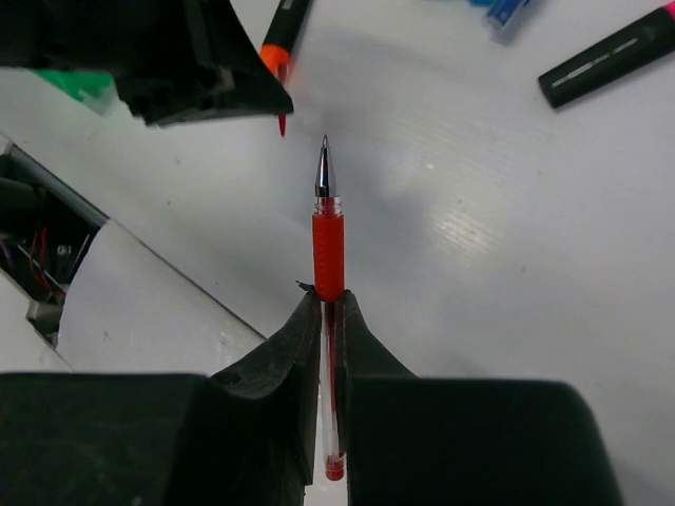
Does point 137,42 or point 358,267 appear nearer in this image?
point 137,42

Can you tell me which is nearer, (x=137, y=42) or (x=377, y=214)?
(x=137, y=42)

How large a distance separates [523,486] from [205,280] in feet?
1.146

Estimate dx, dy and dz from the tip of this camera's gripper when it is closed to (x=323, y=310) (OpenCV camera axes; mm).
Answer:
(-1, 0, -20)

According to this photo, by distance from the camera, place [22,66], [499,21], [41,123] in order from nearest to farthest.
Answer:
[22,66], [499,21], [41,123]

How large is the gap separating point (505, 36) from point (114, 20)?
0.784ft

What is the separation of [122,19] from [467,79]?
0.213m

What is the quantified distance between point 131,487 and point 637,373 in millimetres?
272

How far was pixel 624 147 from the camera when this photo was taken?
0.805ft

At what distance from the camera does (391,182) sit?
0.980ft

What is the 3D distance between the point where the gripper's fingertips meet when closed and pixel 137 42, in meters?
0.150

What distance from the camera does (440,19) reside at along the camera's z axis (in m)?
0.301

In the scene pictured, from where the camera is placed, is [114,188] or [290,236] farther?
[114,188]

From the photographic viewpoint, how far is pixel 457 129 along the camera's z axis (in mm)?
286

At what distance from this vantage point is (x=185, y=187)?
0.374 metres

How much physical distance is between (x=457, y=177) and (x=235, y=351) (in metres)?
0.213

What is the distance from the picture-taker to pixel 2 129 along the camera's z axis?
1.638 ft

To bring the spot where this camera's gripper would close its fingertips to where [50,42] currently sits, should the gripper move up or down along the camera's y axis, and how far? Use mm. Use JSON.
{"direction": "up", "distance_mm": 101}

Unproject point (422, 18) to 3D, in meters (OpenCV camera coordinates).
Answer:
(0.057, -0.173, 0.307)

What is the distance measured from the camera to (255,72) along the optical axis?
262 millimetres

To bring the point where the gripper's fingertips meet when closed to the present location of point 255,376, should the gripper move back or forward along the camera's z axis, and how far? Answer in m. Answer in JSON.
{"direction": "back", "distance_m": 0.073}

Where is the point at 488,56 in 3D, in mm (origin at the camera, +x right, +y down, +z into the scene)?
(98, -134, 284)

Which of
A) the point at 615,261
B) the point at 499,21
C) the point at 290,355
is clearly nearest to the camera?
the point at 290,355

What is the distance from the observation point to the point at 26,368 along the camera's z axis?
425mm

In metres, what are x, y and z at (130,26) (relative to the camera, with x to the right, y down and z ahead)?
(-0.096, -0.099, 0.181)

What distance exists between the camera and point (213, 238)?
354mm

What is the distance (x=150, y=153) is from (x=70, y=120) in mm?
138
